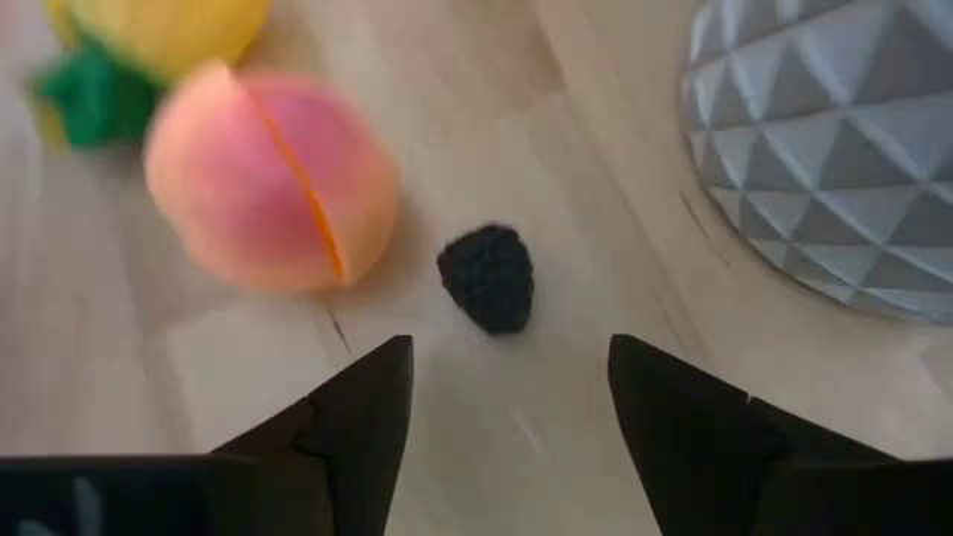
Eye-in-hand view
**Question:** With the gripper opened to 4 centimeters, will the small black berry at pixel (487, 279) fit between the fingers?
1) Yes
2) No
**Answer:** 1) Yes

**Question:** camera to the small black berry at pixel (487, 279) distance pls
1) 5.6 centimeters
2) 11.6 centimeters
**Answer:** 2) 11.6 centimeters

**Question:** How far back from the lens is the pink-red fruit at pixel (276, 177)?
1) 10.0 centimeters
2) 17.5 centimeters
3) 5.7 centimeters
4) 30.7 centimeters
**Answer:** 1) 10.0 centimeters

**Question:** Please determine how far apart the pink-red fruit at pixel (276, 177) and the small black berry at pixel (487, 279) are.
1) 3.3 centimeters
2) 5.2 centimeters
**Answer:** 2) 5.2 centimeters

